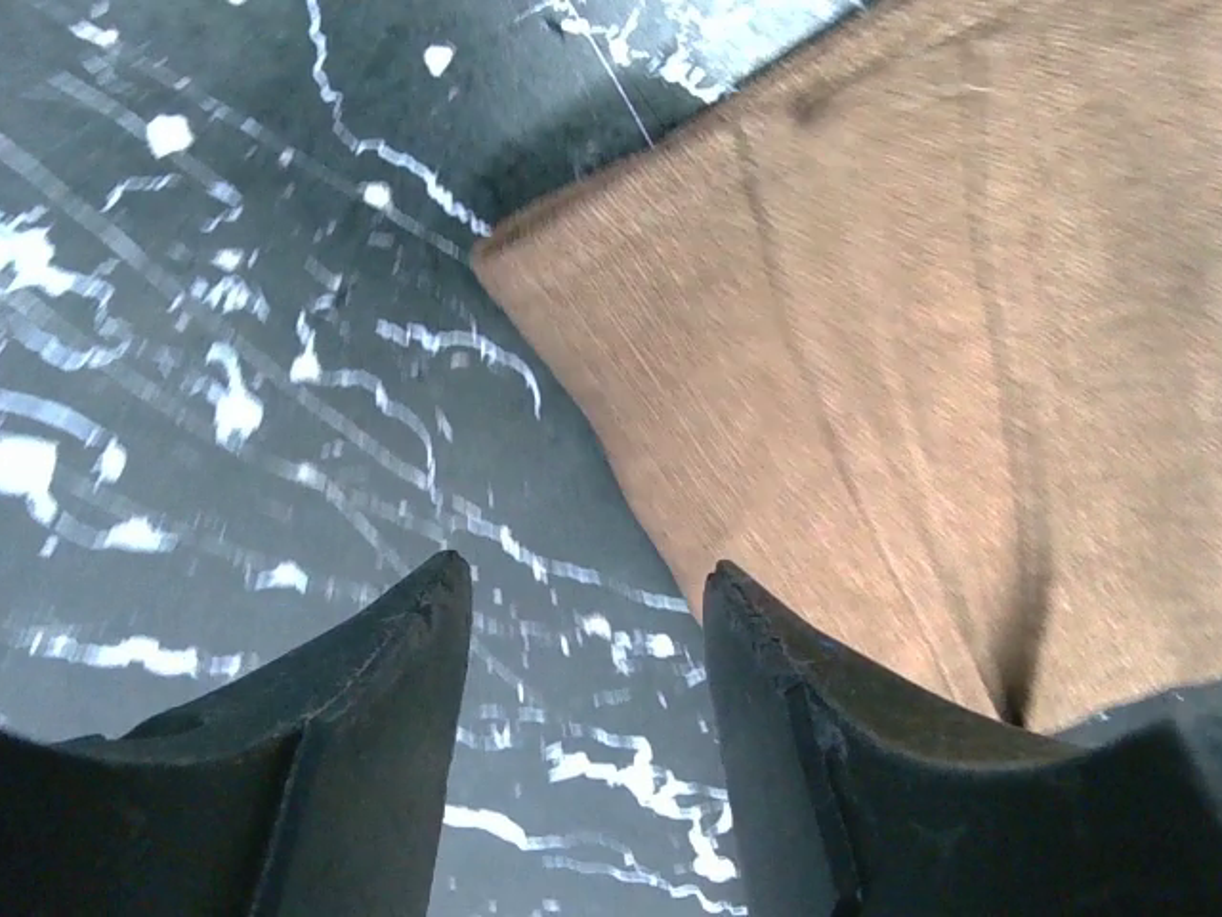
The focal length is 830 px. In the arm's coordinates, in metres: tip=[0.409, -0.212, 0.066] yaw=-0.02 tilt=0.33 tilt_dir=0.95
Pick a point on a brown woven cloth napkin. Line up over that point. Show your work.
Brown woven cloth napkin: pixel (894, 314)
Spot straight below the gripper: (544, 425)
Offset right in the image ≈ 0.077 m
Offset up in the image ≈ 0.025 m
Image right, in the arm's axes = (cos(yaw), sin(yaw)) = (cos(-0.02), sin(-0.02)) = (1.000, -0.020)
Image up, in the arm's axes = (-sin(yaw), cos(yaw)) = (0.020, 1.000)
Move = offset right × image right + offset up × image up = 0.077 × (1.000, -0.020) + 0.025 × (0.020, 1.000) = (0.077, 0.023) m
Target = tip + move = (0.409, -0.212) + (0.077, 0.023) = (0.486, -0.189) m
Length of the move = √(0.077² + 0.023²) = 0.080 m
Already lined up (within 0.02 m)? 0.080 ≥ 0.02, so no
